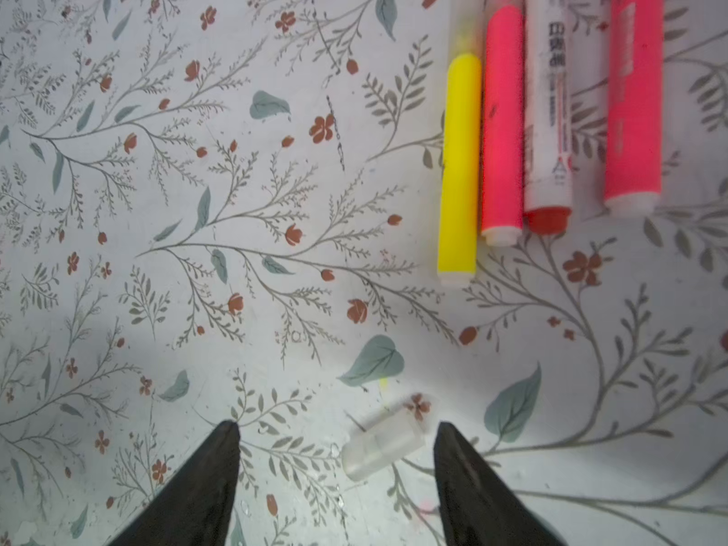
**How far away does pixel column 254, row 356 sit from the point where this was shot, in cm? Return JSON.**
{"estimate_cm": 17.1}

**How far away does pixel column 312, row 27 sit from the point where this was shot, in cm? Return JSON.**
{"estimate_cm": 18.4}

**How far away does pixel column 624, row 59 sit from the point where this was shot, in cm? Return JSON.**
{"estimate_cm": 12.4}

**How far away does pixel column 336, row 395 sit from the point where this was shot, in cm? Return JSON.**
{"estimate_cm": 15.5}

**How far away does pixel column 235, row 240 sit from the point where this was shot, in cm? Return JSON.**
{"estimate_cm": 18.4}

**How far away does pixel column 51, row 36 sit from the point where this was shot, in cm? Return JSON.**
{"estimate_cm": 28.4}

